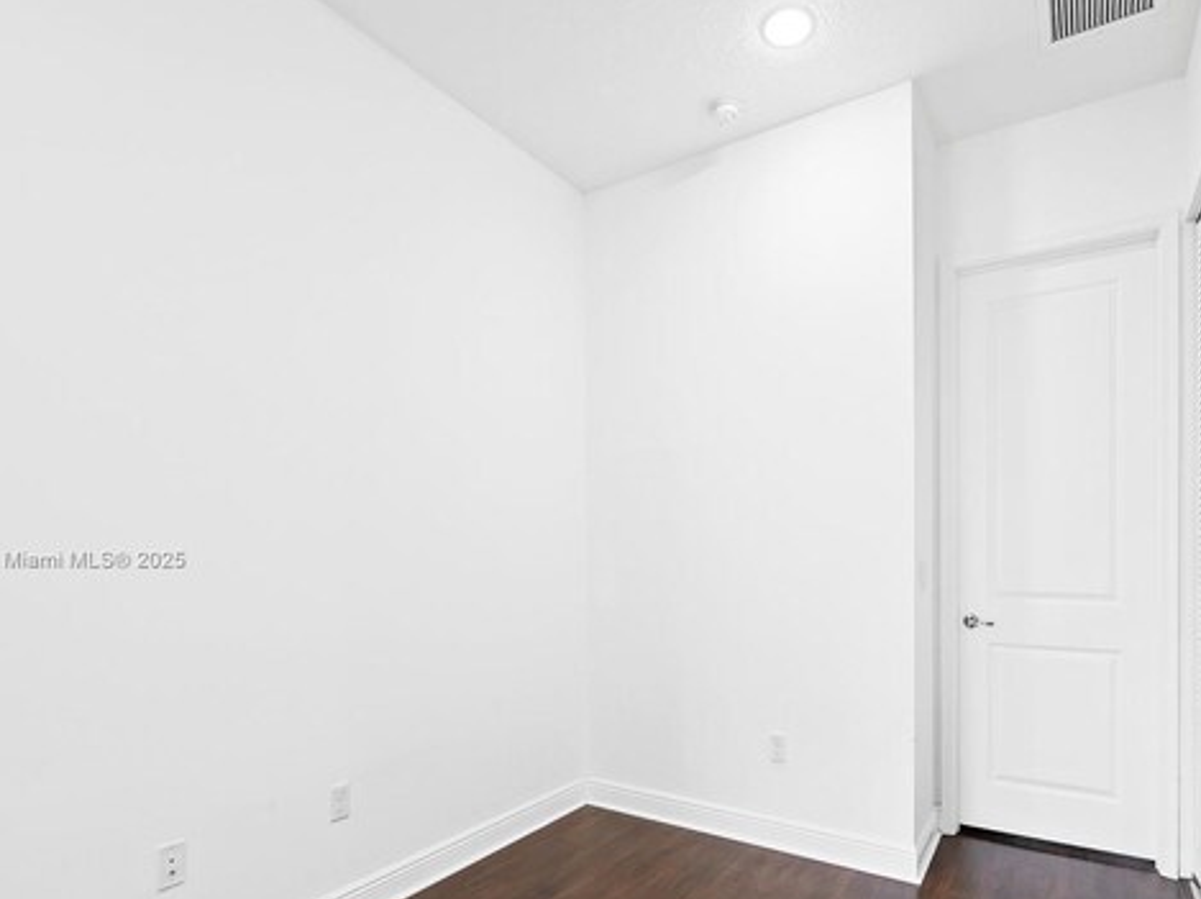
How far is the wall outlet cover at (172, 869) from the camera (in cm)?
191.2
